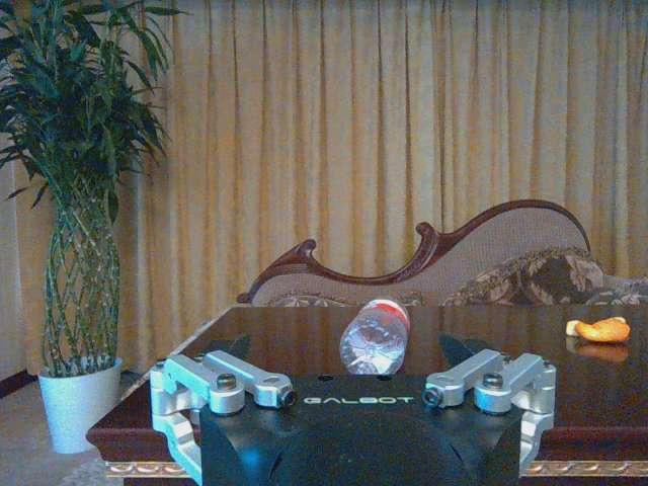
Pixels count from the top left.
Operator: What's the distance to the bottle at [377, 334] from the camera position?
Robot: 0.38 m
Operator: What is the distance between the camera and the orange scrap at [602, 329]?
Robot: 0.51 m
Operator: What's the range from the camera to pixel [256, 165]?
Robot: 2.45 m
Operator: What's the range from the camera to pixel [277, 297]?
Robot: 1.77 m
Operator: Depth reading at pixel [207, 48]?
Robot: 2.40 m
